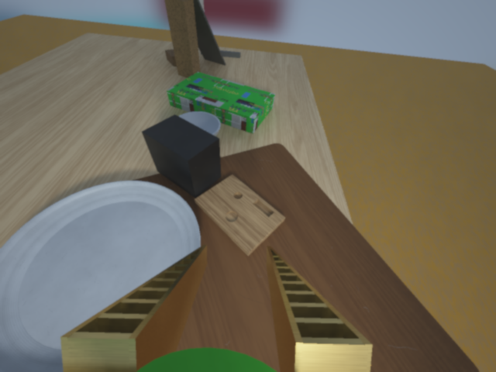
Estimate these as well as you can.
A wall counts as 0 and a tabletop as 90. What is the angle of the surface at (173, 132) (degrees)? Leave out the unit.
90

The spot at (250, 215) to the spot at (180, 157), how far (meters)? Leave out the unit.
0.134

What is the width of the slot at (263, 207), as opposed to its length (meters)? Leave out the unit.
0.014

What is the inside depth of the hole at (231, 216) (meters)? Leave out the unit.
0.004

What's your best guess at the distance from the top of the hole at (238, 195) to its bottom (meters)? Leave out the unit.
0.007

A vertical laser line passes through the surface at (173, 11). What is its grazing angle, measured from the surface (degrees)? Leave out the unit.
0

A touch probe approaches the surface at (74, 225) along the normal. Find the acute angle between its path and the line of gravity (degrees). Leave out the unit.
0

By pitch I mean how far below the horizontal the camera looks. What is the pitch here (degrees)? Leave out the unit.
50

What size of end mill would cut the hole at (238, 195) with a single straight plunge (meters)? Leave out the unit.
0.015

